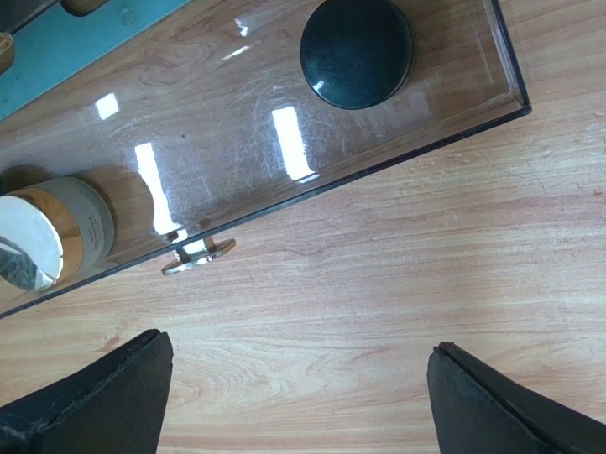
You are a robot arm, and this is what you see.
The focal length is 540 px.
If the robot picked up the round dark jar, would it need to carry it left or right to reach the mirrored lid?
Left.
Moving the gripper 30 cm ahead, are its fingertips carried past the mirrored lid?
Yes.
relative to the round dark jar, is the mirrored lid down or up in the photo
Down.
